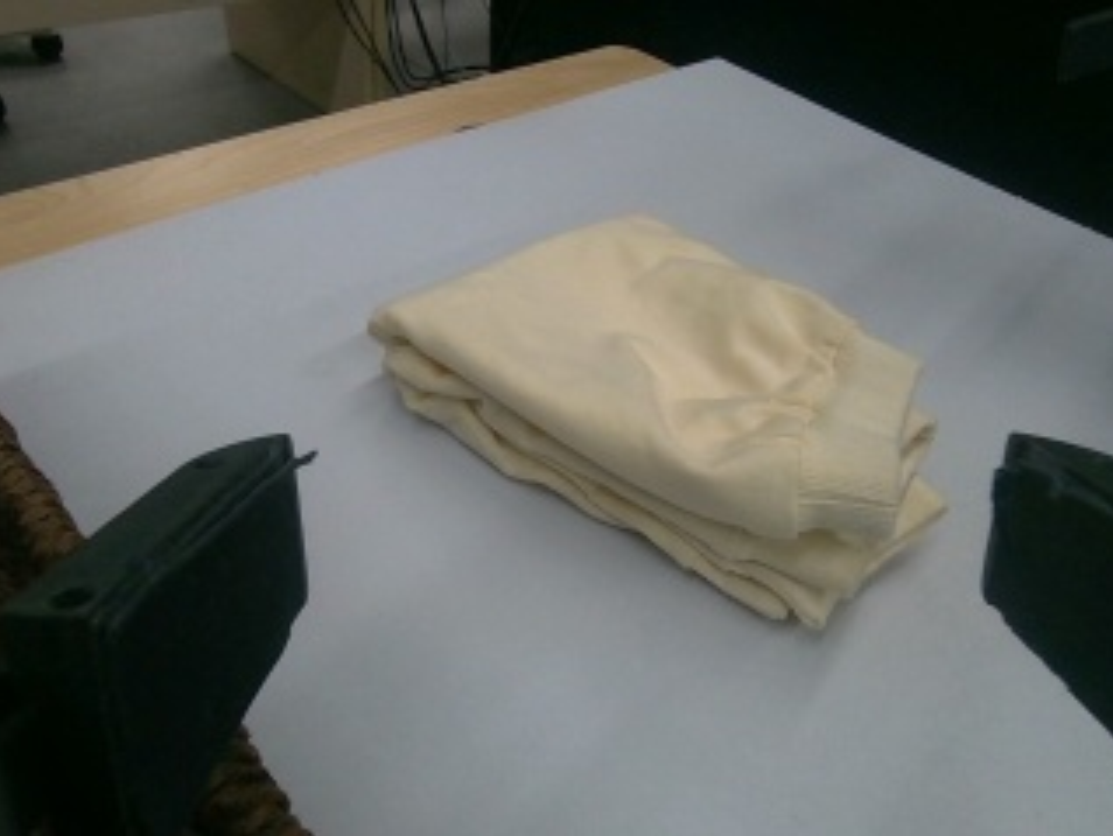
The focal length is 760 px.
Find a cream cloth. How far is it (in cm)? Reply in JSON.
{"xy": [659, 383], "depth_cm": 28.5}
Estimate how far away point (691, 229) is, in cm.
43.8
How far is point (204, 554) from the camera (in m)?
0.07
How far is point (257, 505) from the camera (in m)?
0.08
